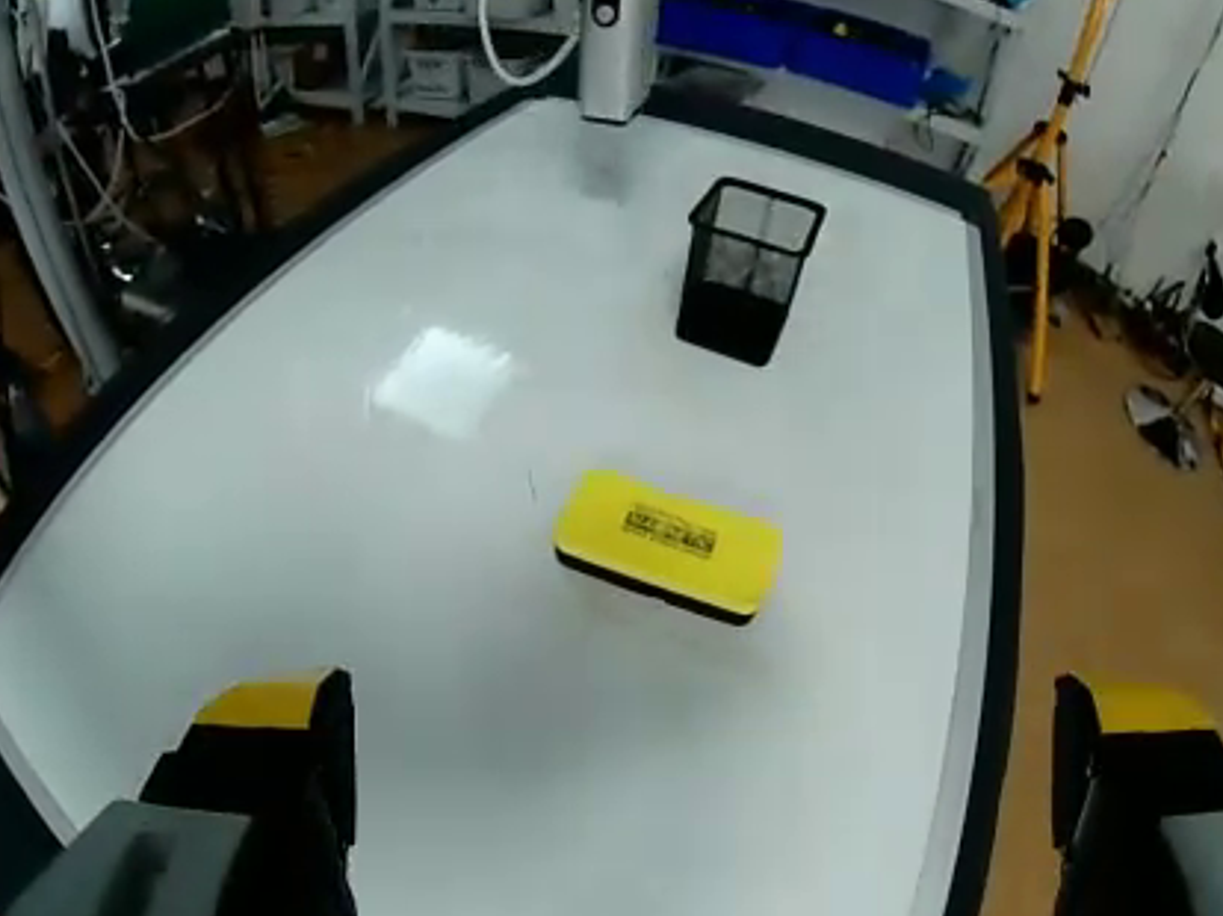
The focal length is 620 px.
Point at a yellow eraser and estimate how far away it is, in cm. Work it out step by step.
Location: (692, 554)
Endpoints: (561, 510), (771, 580)
Size in the image = sqrt((771 - 561)**2 + (580 - 510)**2) = 221 px
Physical size ~ 11.0 cm
Depth = focal length * physical size / size in the image = 620 * 11.0 / 221 = 30.9 cm
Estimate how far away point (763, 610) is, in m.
0.312
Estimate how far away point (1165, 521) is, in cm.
147.7
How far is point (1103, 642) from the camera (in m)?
1.192
